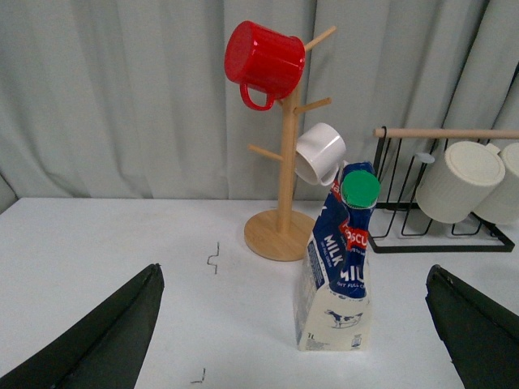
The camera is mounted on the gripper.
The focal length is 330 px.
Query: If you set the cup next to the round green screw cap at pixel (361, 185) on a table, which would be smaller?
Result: The round green screw cap.
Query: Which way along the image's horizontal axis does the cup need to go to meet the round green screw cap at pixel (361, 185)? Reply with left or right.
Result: Right.
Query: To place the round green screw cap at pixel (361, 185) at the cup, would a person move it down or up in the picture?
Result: Up.
